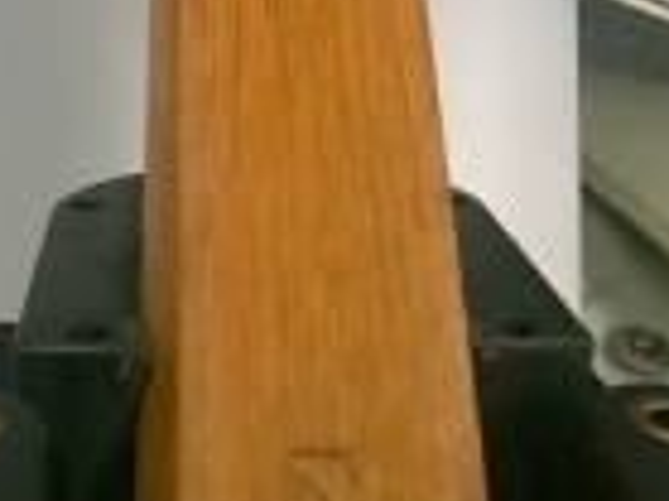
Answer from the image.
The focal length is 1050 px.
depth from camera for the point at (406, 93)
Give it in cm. 9.3
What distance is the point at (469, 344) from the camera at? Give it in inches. 3.3
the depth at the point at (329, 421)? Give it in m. 0.077
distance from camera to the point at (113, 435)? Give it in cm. 8.2
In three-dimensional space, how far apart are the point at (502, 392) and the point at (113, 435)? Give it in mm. 31
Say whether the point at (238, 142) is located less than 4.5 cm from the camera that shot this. No
